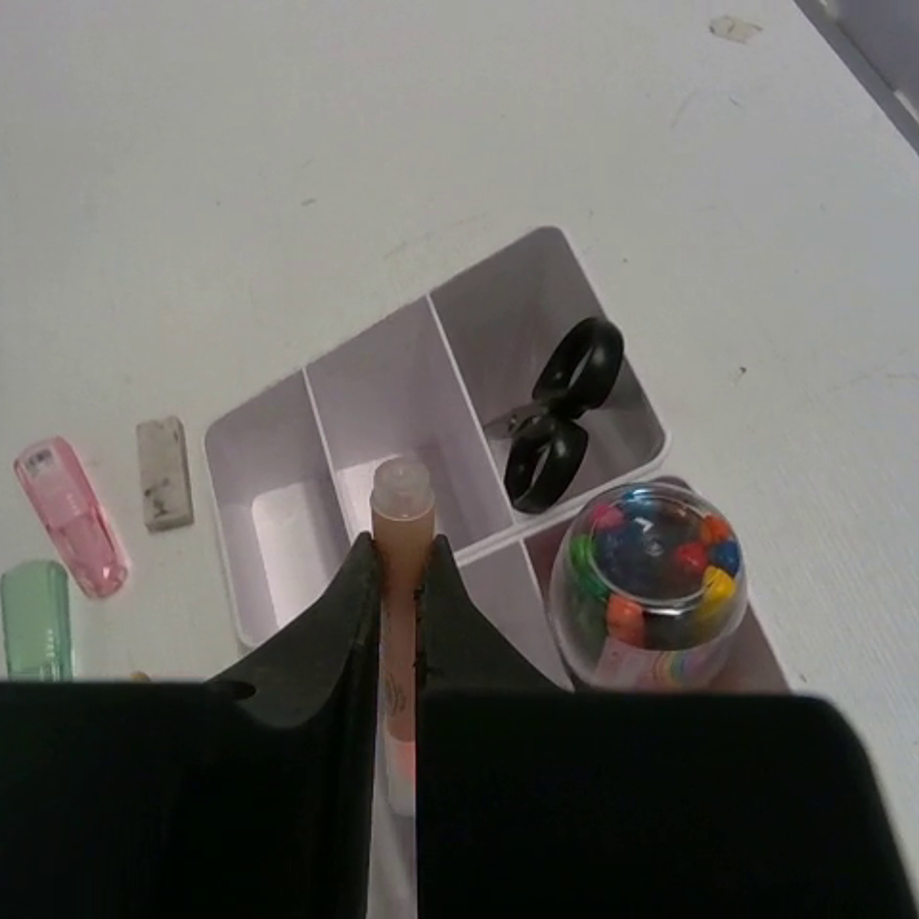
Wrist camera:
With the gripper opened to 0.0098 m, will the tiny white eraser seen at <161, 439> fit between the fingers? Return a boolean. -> false
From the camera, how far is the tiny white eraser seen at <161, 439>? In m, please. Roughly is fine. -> 0.36 m
